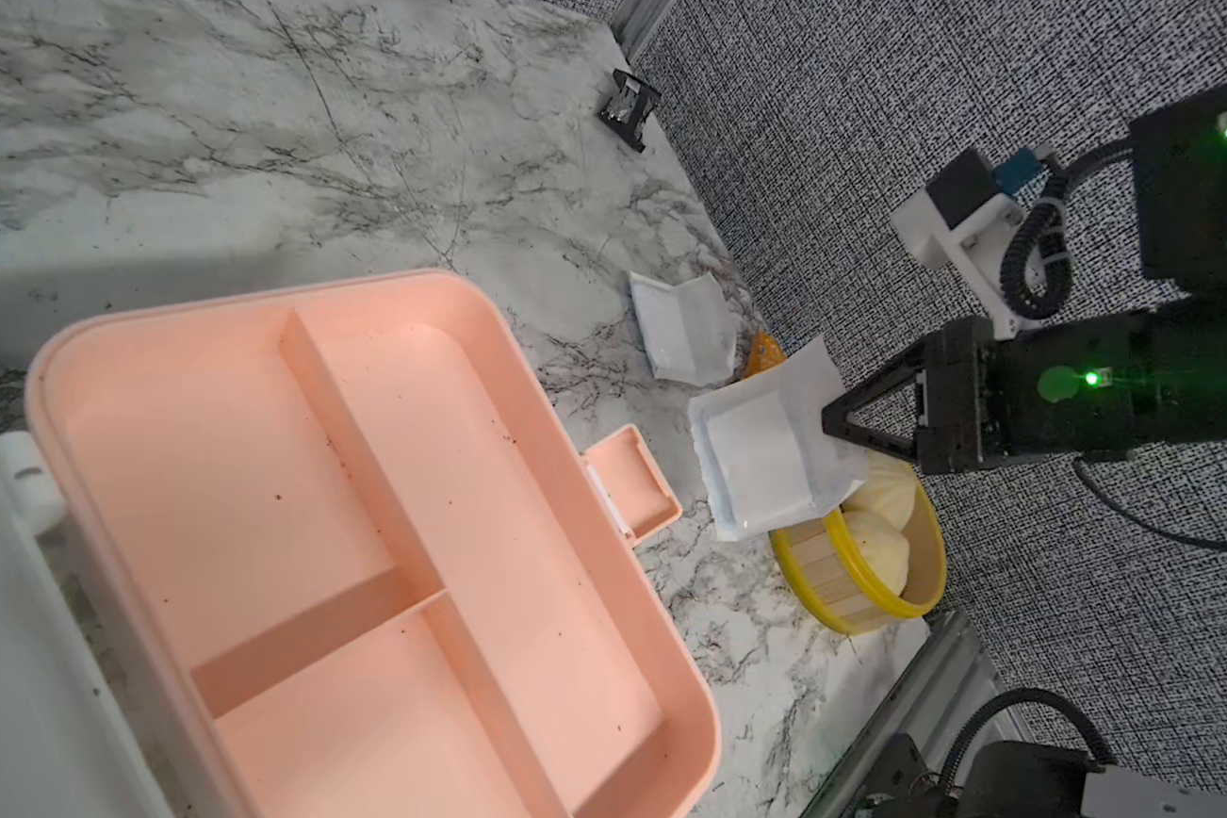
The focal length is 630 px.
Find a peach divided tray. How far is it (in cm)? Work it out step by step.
Position in the image: (418, 681)
Opposite edges: (168, 748), (664, 484)
Span in pixels = √((664 − 168)² + (748 − 484)²) = 562 px
Physical span ≈ 19.6 cm
Distance = focal length × physical span ÷ span in pixels = 630 × 19.6 ÷ 562 = 22.0 cm
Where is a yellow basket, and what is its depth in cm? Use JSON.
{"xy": [826, 571], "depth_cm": 49.6}
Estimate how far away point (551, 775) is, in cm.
22.1
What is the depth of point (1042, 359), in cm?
27.3
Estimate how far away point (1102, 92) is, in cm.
50.4
